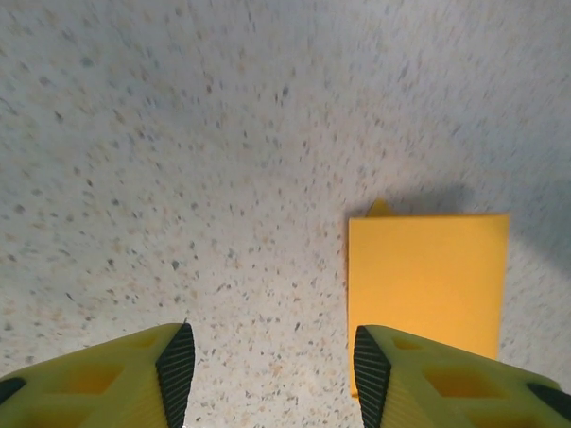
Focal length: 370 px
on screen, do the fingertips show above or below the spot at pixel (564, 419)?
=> The fingertips appear above the spot at pixel (564, 419) in the photo.
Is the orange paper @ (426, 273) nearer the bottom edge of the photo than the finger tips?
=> No.
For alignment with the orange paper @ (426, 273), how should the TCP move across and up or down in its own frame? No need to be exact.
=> It's 0.09 m right and 0.06 m down.
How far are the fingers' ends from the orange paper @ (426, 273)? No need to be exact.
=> Estimated at 0.15 m.
